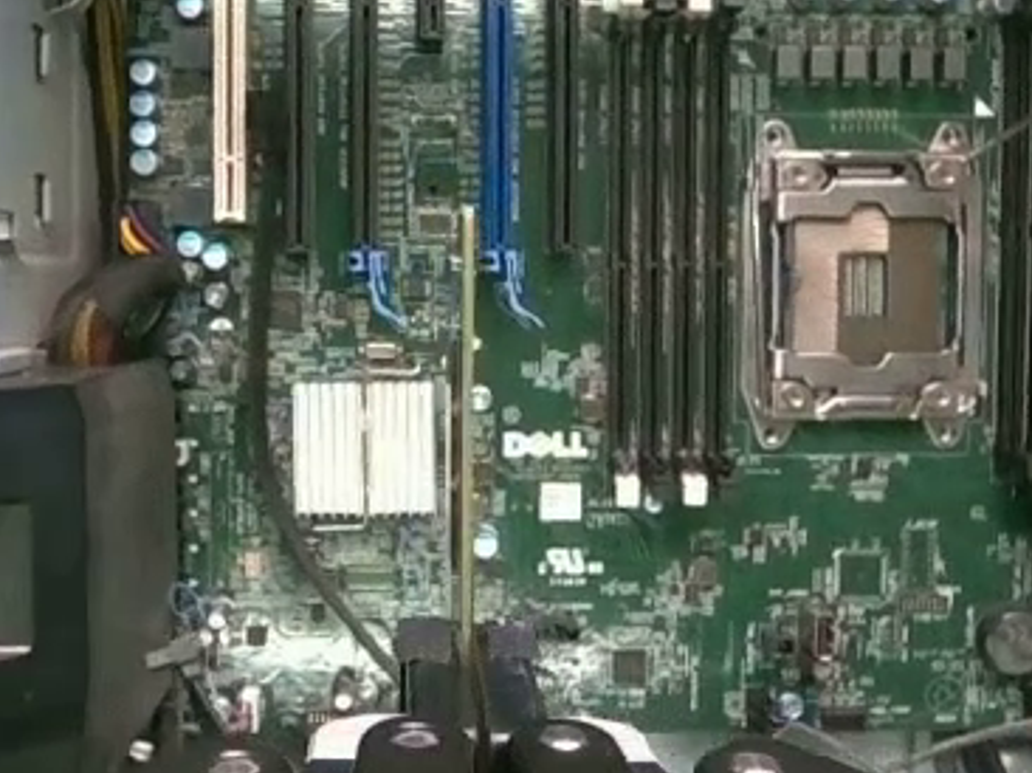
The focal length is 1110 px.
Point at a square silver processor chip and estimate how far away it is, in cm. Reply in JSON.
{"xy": [861, 235], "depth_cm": 34.7}
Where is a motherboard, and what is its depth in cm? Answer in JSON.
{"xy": [703, 66], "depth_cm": 34.6}
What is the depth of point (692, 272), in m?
0.348
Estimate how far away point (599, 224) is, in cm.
35.0
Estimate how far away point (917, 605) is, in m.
0.355
